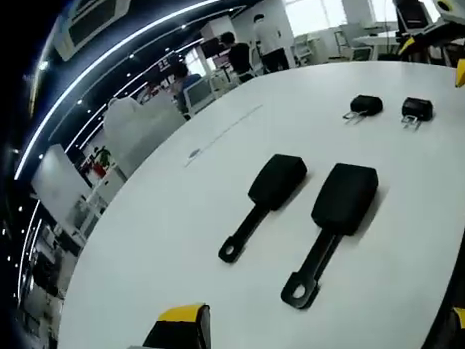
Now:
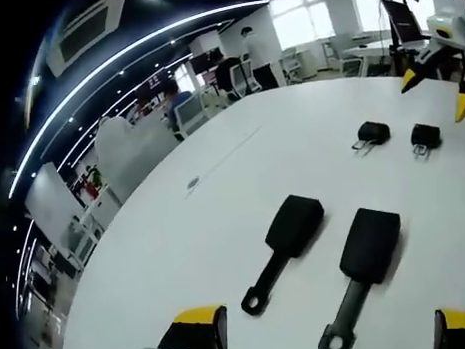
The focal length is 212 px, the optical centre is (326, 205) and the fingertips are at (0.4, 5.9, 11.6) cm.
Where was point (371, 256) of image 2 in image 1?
[343, 206]
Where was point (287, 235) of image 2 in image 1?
[268, 189]
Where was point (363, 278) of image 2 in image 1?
[334, 229]
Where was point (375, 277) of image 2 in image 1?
[346, 228]
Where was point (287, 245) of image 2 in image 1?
[267, 198]
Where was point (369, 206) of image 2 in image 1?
[347, 162]
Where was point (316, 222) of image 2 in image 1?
[298, 179]
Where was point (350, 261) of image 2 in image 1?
[322, 210]
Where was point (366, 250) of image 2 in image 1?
[339, 200]
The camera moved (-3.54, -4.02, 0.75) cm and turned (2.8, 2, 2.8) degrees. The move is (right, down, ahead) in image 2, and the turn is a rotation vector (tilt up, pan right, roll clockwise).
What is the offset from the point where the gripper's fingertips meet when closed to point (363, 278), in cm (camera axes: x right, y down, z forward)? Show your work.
Same point in image 1: (334, 229)
Lens distortion: too large to triangulate
Depth: about 19.2 cm
Right of the camera: about 3.5 cm
Down from the camera: about 6.9 cm
From the fingertips = (right, down, depth) - fingertips = (3.5, 6.9, 19.2) - (0.4, 5.9, 11.6) = (3.1, 1.0, 7.6) cm
Between the fingers? no
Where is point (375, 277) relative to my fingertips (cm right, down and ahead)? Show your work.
Same point in image 1: (346, 228)
Lens distortion: too large to triangulate
Depth: about 19.1 cm
Right of the camera: about 4.7 cm
Down from the camera: about 6.8 cm
From the fingertips = (right, down, depth) - fingertips = (4.7, 6.8, 19.1) - (0.4, 5.9, 11.6) = (4.3, 0.9, 7.5) cm
Between the fingers? no
